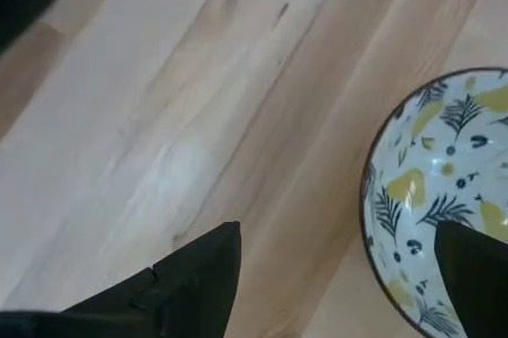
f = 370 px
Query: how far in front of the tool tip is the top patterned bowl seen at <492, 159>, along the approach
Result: about 3.5 inches
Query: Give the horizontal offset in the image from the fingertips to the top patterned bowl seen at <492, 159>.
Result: right: 3.4 inches
